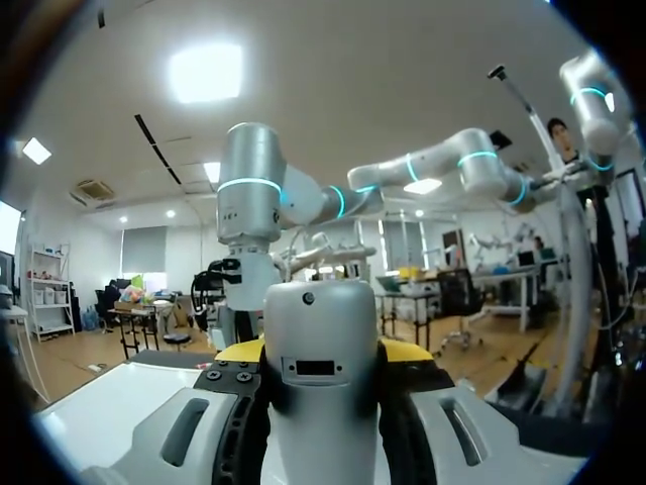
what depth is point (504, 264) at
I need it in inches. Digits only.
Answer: 104
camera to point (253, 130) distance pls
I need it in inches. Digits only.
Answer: 11
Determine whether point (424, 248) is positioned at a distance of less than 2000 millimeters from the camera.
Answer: No.
